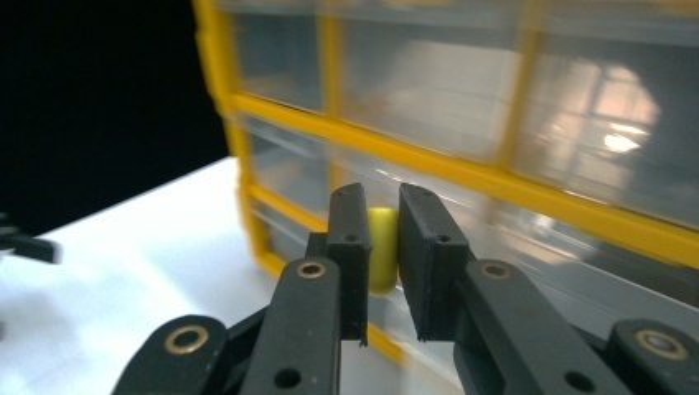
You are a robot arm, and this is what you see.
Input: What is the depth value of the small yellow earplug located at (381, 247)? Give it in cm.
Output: About 10.2 cm
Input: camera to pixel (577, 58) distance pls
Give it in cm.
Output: About 14.7 cm
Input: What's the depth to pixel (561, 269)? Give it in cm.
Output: About 18.7 cm
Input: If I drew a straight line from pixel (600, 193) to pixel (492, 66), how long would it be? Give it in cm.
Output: About 7.7 cm
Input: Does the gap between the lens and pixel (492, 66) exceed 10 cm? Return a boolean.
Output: True
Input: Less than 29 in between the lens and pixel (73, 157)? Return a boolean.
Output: False
